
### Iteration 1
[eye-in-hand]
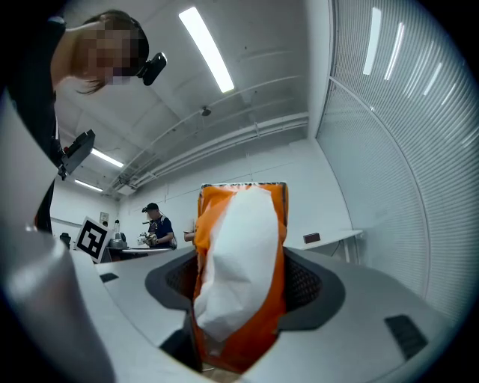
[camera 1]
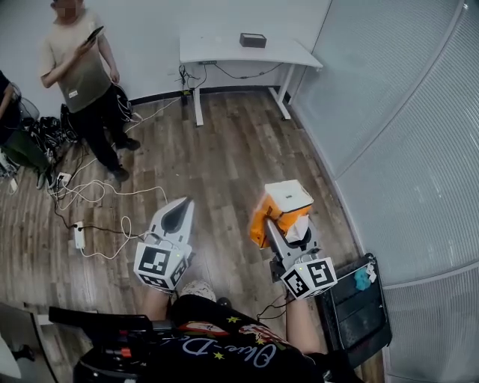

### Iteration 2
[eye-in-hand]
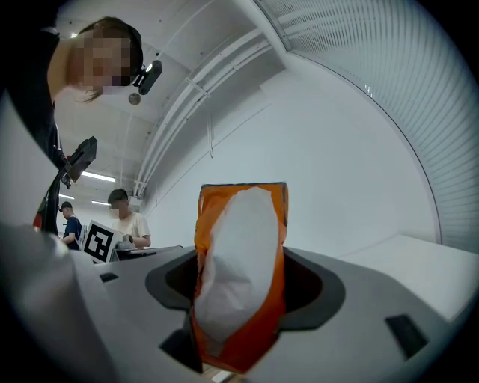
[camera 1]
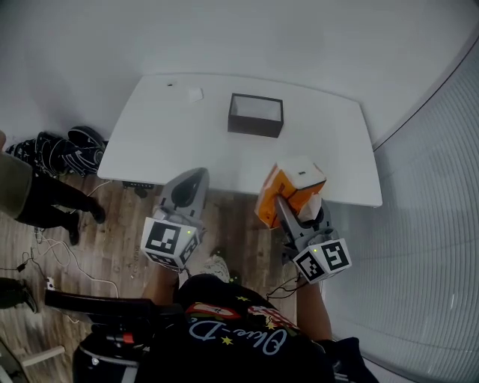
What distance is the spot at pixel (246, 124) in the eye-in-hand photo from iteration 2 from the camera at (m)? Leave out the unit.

1.28

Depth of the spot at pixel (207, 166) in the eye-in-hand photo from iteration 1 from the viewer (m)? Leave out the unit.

3.01

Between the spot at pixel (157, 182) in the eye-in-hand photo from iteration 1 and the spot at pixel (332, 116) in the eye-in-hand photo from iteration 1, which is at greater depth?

spot at pixel (157, 182) in the eye-in-hand photo from iteration 1

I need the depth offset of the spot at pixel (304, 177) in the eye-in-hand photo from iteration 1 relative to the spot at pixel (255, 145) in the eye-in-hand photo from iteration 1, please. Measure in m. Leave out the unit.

-0.60

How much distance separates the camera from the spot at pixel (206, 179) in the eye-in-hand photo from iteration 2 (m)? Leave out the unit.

1.53

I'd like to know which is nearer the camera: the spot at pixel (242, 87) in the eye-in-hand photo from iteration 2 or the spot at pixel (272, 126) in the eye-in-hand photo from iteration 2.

spot at pixel (272, 126) in the eye-in-hand photo from iteration 2

